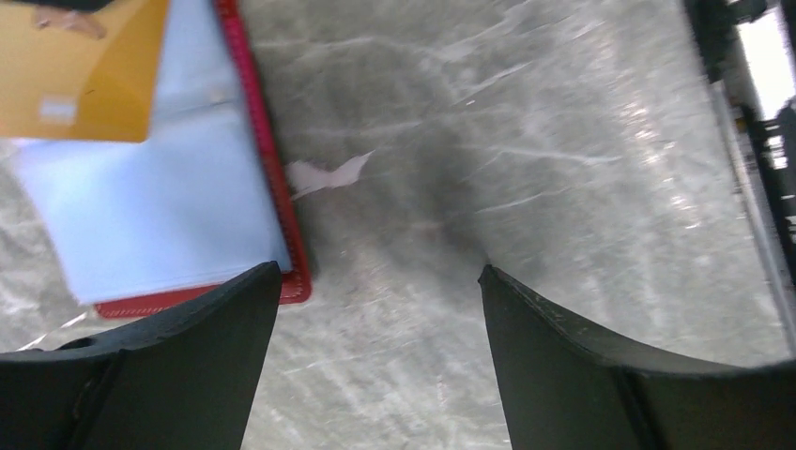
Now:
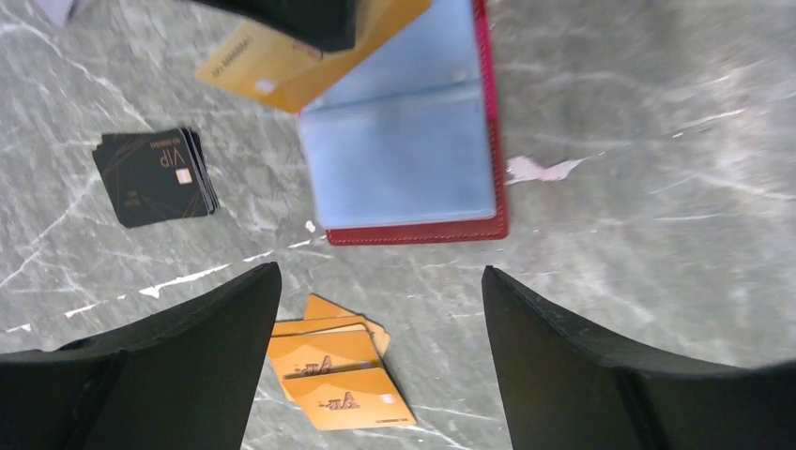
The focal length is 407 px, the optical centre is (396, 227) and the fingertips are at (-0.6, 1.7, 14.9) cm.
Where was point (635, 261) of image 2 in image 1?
[468, 267]
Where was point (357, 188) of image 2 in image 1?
[110, 243]
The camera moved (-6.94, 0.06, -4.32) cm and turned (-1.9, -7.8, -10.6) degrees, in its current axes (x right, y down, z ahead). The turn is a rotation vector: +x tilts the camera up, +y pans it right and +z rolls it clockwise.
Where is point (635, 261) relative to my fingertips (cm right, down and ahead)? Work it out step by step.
In image 1: (468, 267)
Lens distortion: small
With the camera's turn undone = (468, 267) rotated by (1.9, 7.8, 10.6) degrees = (519, 273)
Parallax in x = 519 - 635 = -116 px
Pixels from centre = 519 - 396 = 123 px
Depth = (focal length × move right - pixels from centre × move ahead) / parallax = (407 × (-6.94) - 123 × (-4.32)) / (-116) = (-2824.58 - (-531.36)) / (-116) = -2293.22 / (-116) = 19.8 cm
Right of the camera = (x - centre x) × depth / focal length = (635 - 396) × 19.8 / 407 = 11.6 cm
Down from the camera = (y - centre y) × depth / focal length = (261 - 227) × 19.8 / 407 = 1.7 cm
Offset = (right, down, depth) - fingertips = (11.6, 1.7, 19.8) - (-0.6, 1.7, 14.9) = (12.2, 0.0, 4.9) cm
Between the fingers? no
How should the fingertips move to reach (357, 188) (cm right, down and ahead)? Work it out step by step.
In image 1: (110, 243)
Lens distortion: small
With the camera's turn undone = (110, 243) rotated by (1.9, 7.8, 10.6) degrees = (188, 185)
Parallax in x = 188 - 357 = -169 px
Pixels from centre = 188 - 396 = -208 px
Depth = (focal length × move right - pixels from centre × move ahead) / parallax = (407 × (-6.94) - (-208) × (-4.32)) / (-169) = (-2824.58 - 898.56) / (-169) = -3723.14 / (-169) = 22.0 cm
Right of the camera = (x - centre x) × depth / focal length = (357 - 396) × 22.0 / 407 = -2.1 cm
Down from the camera = (y - centre y) × depth / focal length = (188 - 227) × 22.0 / 407 = -2.1 cm
Offset = (right, down, depth) - fingertips = (-2.1, -2.1, 22.0) - (-0.6, 1.7, 14.9) = (-1.5, -3.8, 7.1) cm
Between the fingers? no
